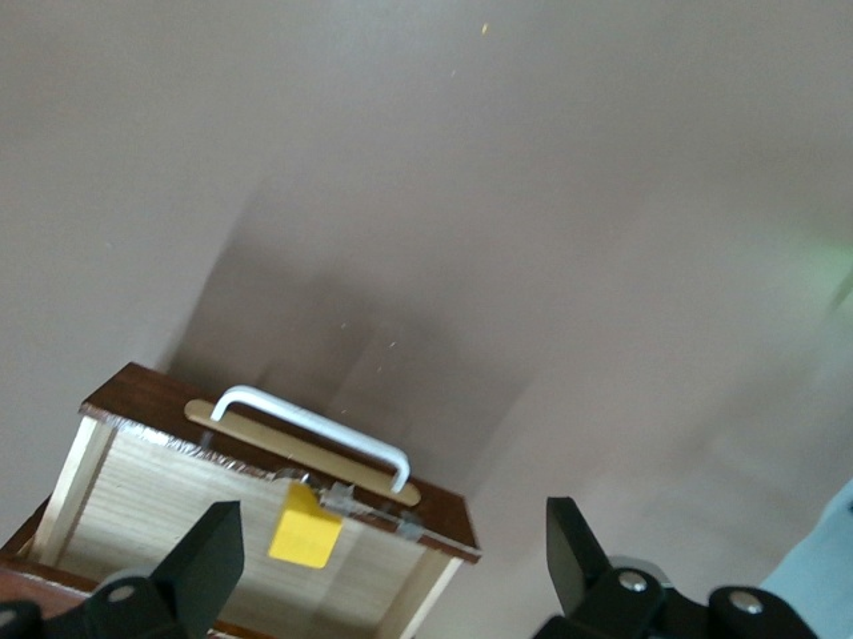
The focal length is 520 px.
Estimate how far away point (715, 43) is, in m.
0.474
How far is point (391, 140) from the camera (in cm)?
48.0
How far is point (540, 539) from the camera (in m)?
0.667
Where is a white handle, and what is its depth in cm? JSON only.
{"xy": [247, 396], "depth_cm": 39.6}
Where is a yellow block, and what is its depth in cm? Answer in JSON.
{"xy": [307, 531], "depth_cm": 41.8}
